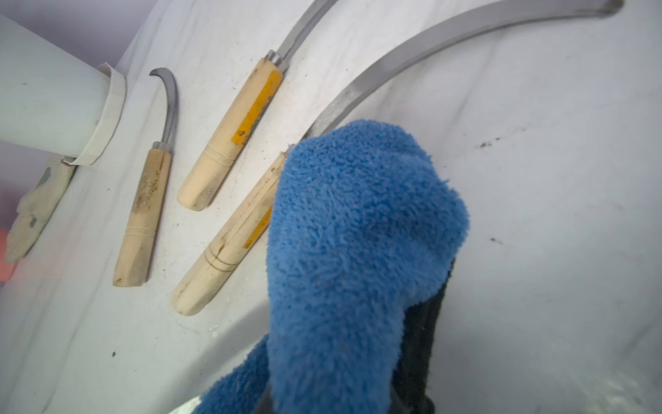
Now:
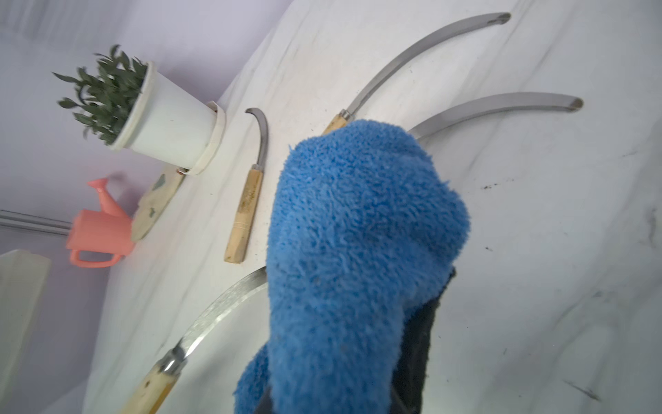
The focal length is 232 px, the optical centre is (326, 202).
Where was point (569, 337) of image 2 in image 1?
[648, 385]
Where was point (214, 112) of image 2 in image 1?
[107, 76]
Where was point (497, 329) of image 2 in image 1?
[522, 373]
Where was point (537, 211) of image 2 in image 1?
[568, 174]
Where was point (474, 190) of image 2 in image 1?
[465, 150]
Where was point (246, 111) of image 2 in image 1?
[151, 73]
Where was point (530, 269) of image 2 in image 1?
[566, 269]
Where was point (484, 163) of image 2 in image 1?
[478, 108]
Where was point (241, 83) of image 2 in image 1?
[145, 38]
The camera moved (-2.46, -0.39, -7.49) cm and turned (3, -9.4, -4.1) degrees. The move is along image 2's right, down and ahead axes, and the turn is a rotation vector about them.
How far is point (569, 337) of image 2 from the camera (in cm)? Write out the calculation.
Match in image 1: (648, 385)
Lens distortion: small, but non-square pixels can throw off triangulation
Estimated depth ~ 13.0 cm
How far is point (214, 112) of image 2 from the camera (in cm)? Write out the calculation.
Match in image 1: (107, 76)
Lens distortion: small, but non-square pixels can throw off triangulation
Estimated depth ~ 50.6 cm
